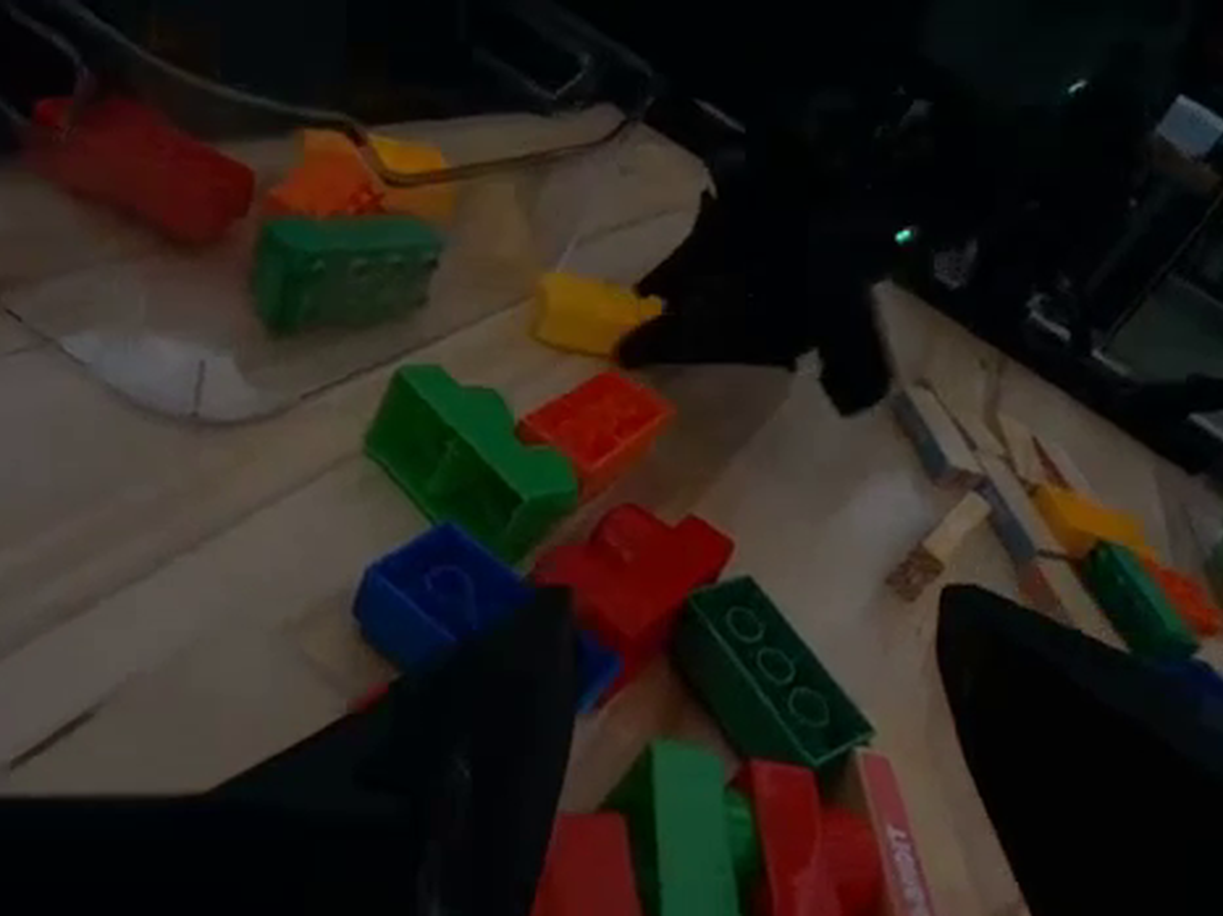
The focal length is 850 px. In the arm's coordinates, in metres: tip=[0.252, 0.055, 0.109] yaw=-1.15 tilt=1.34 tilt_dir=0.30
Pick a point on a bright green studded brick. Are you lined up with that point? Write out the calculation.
Bright green studded brick: pixel (342, 271)
Spot straight below the gripper: below the image
Gap right in the image ≈ -0.105 m
Gap up in the image ≈ 0.215 m
Image right, in the arm's axes = (cos(yaw), sin(yaw)) = (cos(-1.15), sin(-1.15)) = (0.408, -0.913)
Image up, in the arm's axes = (-sin(yaw), cos(yaw)) = (0.913, 0.408)
Move = gap right × image right + gap up × image up = -0.105 × (0.408, -0.913) + 0.215 × (0.913, 0.408) = (0.153, 0.184) m
Target = tip + move = (0.252, 0.055) + (0.153, 0.184) = (0.405, 0.239) m
Distance to move = √(0.153² + 0.184²) = 0.239 m
Lined up (within 0.02 m)? 0.239 ≥ 0.02, so no
